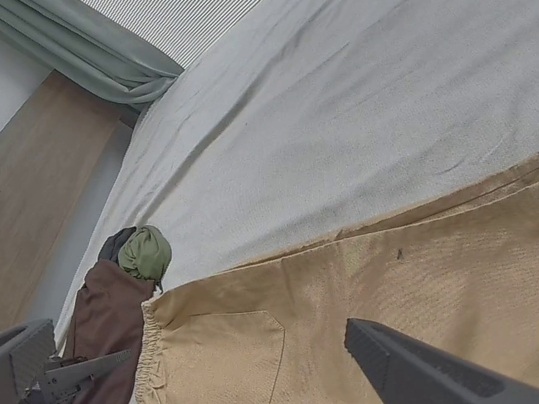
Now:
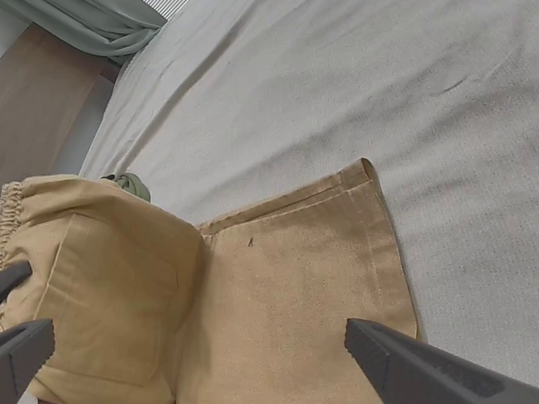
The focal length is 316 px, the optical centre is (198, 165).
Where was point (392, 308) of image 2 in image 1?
hidden
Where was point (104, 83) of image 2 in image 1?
[123, 129]
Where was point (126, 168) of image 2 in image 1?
[147, 220]
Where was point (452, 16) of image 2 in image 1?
[454, 93]
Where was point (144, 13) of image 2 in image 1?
[161, 62]
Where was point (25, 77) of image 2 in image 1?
[48, 123]
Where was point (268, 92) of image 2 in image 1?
[284, 159]
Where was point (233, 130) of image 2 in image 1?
[251, 193]
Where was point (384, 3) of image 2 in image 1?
[392, 76]
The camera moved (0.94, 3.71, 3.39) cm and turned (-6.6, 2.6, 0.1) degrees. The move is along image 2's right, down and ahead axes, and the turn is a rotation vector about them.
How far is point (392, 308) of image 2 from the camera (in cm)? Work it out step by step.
In image 1: hidden, so can't triangulate
Depth by eye ≈ 17.8 cm
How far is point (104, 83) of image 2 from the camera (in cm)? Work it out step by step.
In image 1: (123, 129)
Lens distortion: small
Without the rotation = (123, 129) rotated by (6.6, -2.6, -0.1) degrees = (106, 91)
Parallax in y = 91 - 83 = 8 px, too small to triangulate
Depth by eye ≈ 141.8 cm
